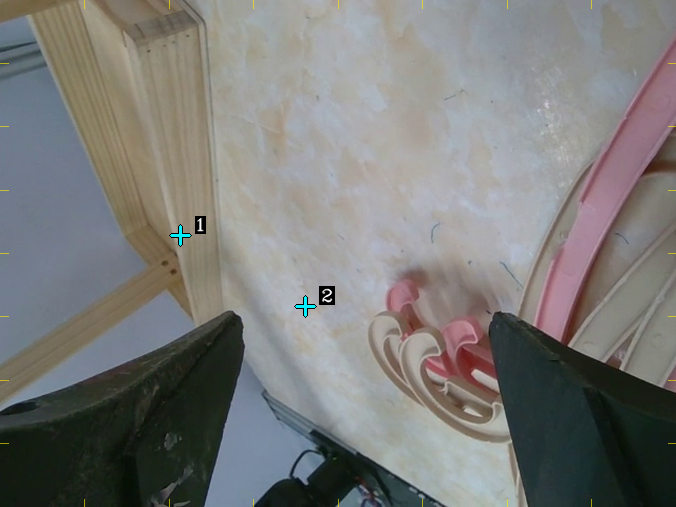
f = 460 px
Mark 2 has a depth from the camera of 498 mm.
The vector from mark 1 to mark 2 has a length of 163 mm.
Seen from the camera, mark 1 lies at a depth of 525 mm.
